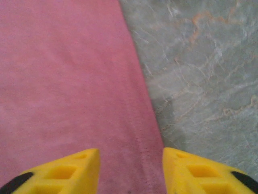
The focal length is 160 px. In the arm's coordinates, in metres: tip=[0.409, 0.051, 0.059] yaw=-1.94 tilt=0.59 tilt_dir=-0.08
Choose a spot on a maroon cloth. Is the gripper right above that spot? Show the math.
Maroon cloth: at (69, 80)
Going straight down, the gripper lands at: (140, 142)
Gap right in the image ≈ -0.068 m
Gap up in the image ≈ 0.055 m
Image right, in the arm's axes = (cos(yaw), sin(yaw)) = (cos(-1.94), sin(-1.94)) = (-0.361, -0.933)
Image up, in the arm's axes = (-sin(yaw), cos(yaw)) = (0.933, -0.361)
Move = gap right · image right + gap up · image up = -0.068 · (-0.361, -0.933) + 0.055 · (0.933, -0.361) = (0.076, 0.044) m
Target = tip + move = (0.409, 0.051) + (0.076, 0.044) = (0.485, 0.095) m
Distance to move = √(0.076² + 0.044²) = 0.088 m
Lined up (within 0.02 m)? 0.088 ≥ 0.02, so no
